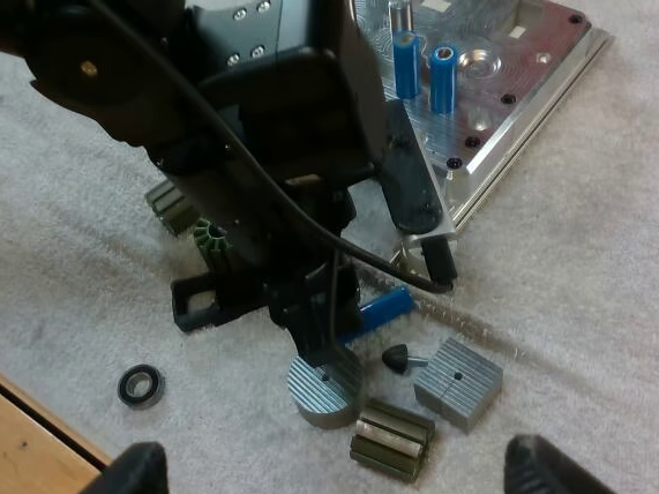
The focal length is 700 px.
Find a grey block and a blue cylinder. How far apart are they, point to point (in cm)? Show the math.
Grey block: pixel (459, 381), depth ≈ 43.4 cm
Blue cylinder: pixel (444, 57), depth ≈ 48.1 cm
Offset in the image plane ≈ 21.5 cm
Depth offset = 48.1 - 43.4 = 4.7 cm
Distance = sqrt(offset in the image plane^2 + depth offset^2) = sqrt(21.5^2 + 4.7^2) = 22.0 cm
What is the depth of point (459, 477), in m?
0.427
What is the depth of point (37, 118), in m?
0.664
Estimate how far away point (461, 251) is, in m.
0.508
